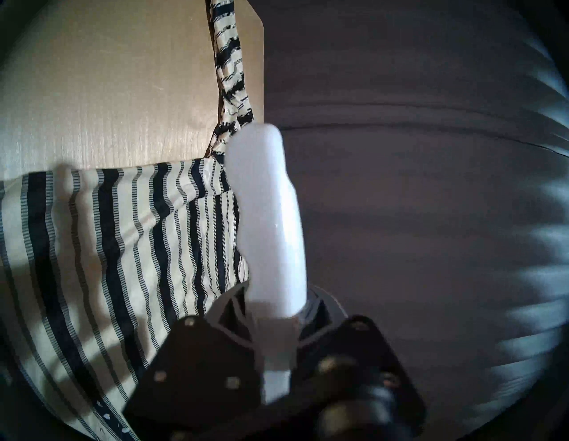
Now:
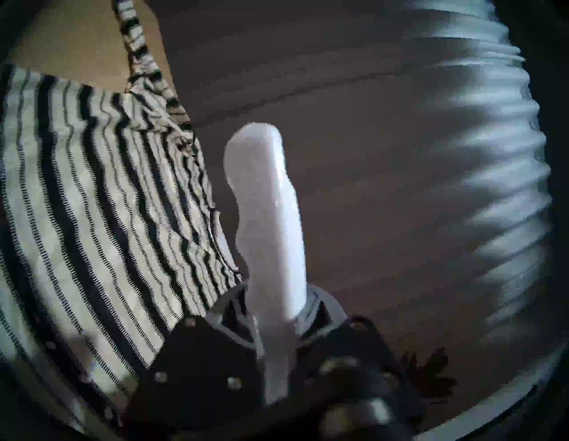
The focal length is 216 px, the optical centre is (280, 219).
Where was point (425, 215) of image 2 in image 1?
[470, 294]
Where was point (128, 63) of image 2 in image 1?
[218, 106]
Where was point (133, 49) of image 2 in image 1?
[227, 88]
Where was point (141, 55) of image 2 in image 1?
[234, 94]
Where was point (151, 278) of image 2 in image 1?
hidden
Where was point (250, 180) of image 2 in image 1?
moved
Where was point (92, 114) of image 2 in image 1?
[166, 197]
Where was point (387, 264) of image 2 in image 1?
[412, 326]
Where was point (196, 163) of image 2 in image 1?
hidden
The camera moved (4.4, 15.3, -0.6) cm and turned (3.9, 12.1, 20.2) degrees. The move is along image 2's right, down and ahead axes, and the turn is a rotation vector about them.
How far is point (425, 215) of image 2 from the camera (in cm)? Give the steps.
In image 1: (470, 294)
Lens distortion: too large to triangulate
Estimated depth ≈ 112.1 cm
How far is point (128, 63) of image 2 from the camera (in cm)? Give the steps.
In image 1: (218, 106)
Lens distortion: too large to triangulate
Estimated depth ≈ 27.7 cm
